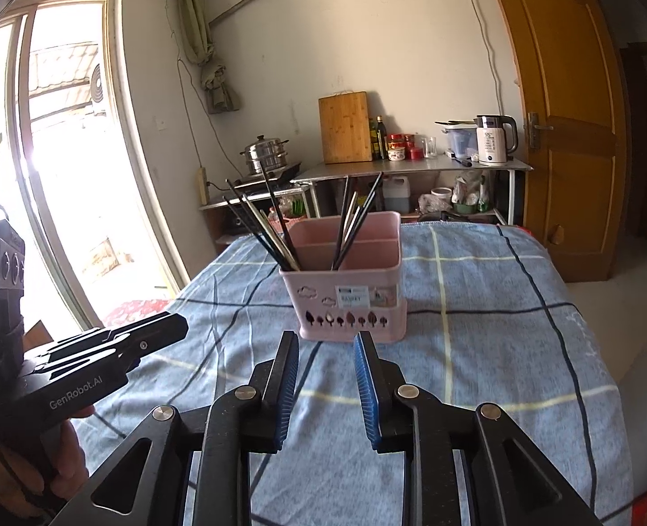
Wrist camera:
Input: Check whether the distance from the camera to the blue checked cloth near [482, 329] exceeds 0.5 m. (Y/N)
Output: N
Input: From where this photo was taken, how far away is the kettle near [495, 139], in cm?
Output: The kettle near [495, 139] sits about 96.0 cm away.
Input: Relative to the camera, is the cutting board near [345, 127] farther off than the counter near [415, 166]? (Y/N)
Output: Y
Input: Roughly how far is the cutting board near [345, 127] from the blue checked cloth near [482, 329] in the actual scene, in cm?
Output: Approximately 151.4 cm.
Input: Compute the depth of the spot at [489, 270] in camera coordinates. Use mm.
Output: Roughly 415 mm from the viewpoint.
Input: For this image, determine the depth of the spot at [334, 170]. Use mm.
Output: 1432 mm or so.
